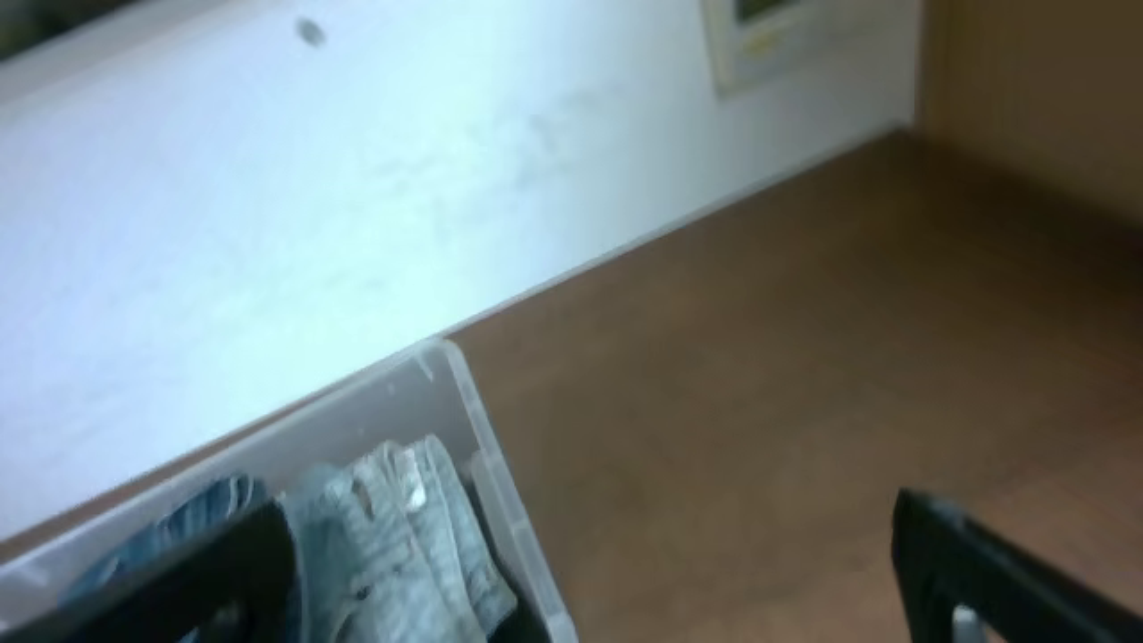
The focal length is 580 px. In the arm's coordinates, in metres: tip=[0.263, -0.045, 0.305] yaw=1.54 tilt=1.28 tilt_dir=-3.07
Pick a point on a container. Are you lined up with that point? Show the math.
Container: at (411, 399)
Where the gripper would land if lowered vertically: below the picture
Offset right in the picture ≈ -0.202 m
Offset up in the picture ≈ 0.253 m
Picture right, in the arm's axes = (cos(yaw), sin(yaw)) = (cos(1.54), sin(1.54)) = (0.031, 1.000)
Picture up, in the arm's axes = (-sin(yaw), cos(yaw)) = (-1.000, 0.031)
Move = offset right × picture right + offset up × picture up = -0.202 × (0.031, 1.000) + 0.253 × (-1.000, 0.031) = (-0.259, -0.194) m
Target = tip + move = (0.263, -0.045) + (-0.259, -0.194) = (0.004, -0.239) m
Length of the move = √((-0.259)² + (-0.194)²) = 0.324 m
Lined up (within 0.02 m)? 0.324 ≥ 0.02, so no
